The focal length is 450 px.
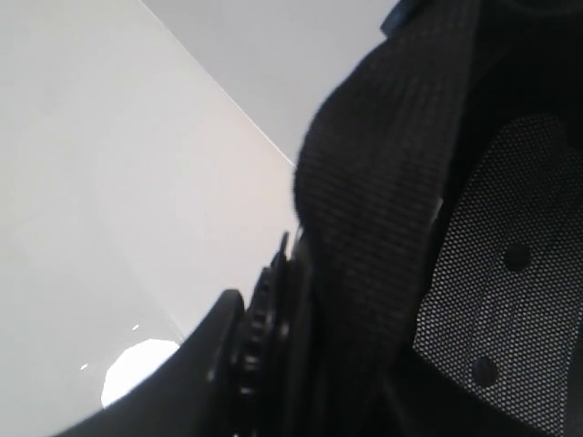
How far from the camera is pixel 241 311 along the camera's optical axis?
0.335 feet

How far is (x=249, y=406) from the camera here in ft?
0.302

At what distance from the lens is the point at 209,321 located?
9.6cm

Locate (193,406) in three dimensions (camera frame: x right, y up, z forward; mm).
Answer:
(-14, -30, 67)

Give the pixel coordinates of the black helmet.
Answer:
(383,200)

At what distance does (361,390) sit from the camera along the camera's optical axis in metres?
0.076

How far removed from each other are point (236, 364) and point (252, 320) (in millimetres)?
10

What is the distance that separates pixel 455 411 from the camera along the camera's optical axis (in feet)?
0.211

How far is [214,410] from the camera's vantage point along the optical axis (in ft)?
0.228

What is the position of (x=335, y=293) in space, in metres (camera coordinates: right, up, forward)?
(0.009, -0.018, 0.085)

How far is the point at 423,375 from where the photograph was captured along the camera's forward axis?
7.6 centimetres

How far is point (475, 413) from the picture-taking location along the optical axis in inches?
2.52
